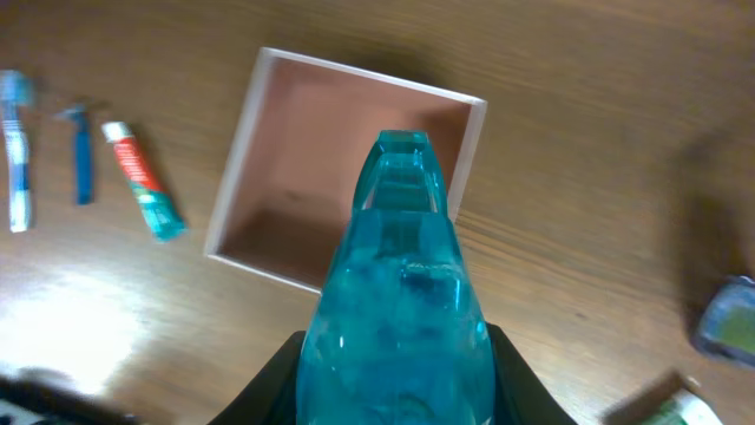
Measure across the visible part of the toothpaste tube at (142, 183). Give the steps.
Real size ≈ 14.8 cm
Endpoints: (109, 123), (173, 237)
Apparent size = sqrt((173 - 109)^2 + (237 - 123)^2) = 131 px
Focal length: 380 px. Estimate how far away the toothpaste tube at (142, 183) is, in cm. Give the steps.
Distance = focal length * real size / apparent size = 380 * 14.8 / 131 = 42.9 cm
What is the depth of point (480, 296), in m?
0.396
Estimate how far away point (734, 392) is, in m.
0.367
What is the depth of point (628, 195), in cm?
38.4
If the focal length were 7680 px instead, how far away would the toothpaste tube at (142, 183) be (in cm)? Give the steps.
Distance = focal length * real size / apparent size = 7680 * 14.8 / 131 = 867.7 cm
